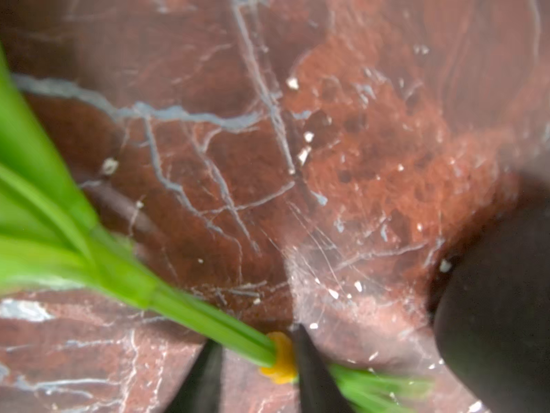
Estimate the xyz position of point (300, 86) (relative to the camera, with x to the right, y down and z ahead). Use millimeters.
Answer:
(8, -35, 72)

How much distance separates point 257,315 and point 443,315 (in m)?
0.079

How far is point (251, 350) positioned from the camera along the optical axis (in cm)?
9.2

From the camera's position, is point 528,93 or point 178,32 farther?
point 528,93

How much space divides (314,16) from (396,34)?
27 millimetres

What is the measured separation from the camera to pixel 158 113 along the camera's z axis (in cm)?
6.5

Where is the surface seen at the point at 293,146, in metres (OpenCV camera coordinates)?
(0.006, -0.019, 0.078)

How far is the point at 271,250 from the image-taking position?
3.52 inches

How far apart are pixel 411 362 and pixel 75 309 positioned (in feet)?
0.535

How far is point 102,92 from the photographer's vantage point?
60mm

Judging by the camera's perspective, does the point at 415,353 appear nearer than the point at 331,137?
No

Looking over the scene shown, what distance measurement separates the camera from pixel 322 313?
0.106m

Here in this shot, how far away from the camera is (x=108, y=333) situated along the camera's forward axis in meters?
0.085

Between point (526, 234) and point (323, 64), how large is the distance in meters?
0.098

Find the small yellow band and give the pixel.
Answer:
(281, 357)

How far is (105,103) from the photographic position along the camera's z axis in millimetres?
61

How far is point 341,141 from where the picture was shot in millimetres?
82

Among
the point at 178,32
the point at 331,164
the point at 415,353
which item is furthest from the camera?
the point at 415,353
